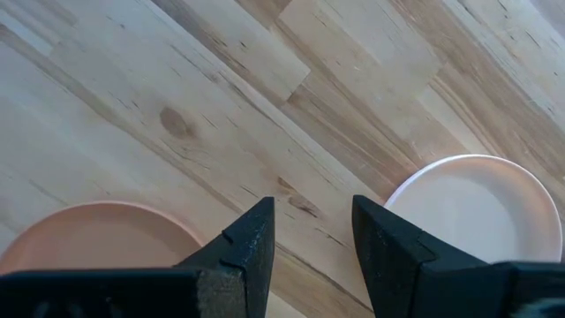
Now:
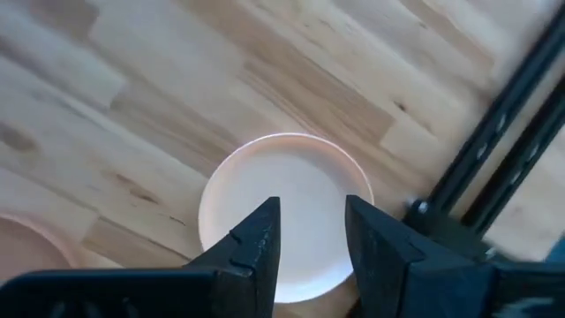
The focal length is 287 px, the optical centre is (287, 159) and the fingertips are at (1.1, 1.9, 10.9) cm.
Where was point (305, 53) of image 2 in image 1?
[503, 67]
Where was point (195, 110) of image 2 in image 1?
[378, 116]
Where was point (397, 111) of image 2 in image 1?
out of view
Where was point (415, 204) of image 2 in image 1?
out of view
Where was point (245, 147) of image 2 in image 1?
[430, 168]
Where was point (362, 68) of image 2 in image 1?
[560, 91]
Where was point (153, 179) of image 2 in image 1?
[317, 189]
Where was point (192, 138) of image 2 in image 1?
[369, 147]
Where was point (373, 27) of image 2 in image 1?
out of view
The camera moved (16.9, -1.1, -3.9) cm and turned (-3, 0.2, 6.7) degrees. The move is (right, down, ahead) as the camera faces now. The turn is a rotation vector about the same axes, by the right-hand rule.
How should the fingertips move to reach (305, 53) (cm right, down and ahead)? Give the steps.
Match in image 1: (503, 67)
Lens distortion: small
Without the rotation = (503, 67) rotated by (3, -0.2, -6.7) degrees = (493, 25)
Shift in x = 493 - 305 = 188 px
Pixels from centre = 493 - 287 = 206 px
Depth = (focal length * move right - pixels from centre * move ahead) / shift = (287 * 16.9 - 206 * (-3.9)) / 188 = (4850.3 - (-803.4)) / 188 = 5653.7 / 188 = 30.1 cm
Right of the camera = (x - centre x) * depth / focal length = (305 - 287) * 30.1 / 287 = 1.9 cm
Down from the camera = (y - centre y) * depth / focal length = (53 - 159) * 30.1 / 287 = -11.1 cm
From the fingertips = (right, down, depth) - fingertips = (1.9, -11.1, 30.1) - (1.1, 1.9, 10.9) = (0.8, -13.0, 19.2) cm
Between the fingers? no
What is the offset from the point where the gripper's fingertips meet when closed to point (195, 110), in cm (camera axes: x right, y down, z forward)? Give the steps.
Match in image 1: (378, 116)
Lens distortion: small
Without the rotation = (378, 116) rotated by (3, -0.2, -6.7) degrees = (371, 90)
Shift in x = 371 - 195 = 176 px
Pixels from centre = 371 - 287 = 84 px
Depth = (focal length * move right - pixels from centre * move ahead) / shift = (287 * 16.9 - 84 * (-3.9)) / 176 = (4850.3 - (-327.6)) / 176 = 5177.9 / 176 = 29.4 cm
Right of the camera = (x - centre x) * depth / focal length = (195 - 287) * 29.4 / 287 = -9.4 cm
Down from the camera = (y - centre y) * depth / focal length = (110 - 159) * 29.4 / 287 = -5.0 cm
From the fingertips = (right, down, depth) - fingertips = (-9.4, -5.0, 29.4) - (1.1, 1.9, 10.9) = (-10.5, -6.9, 18.5) cm
Between the fingers? no
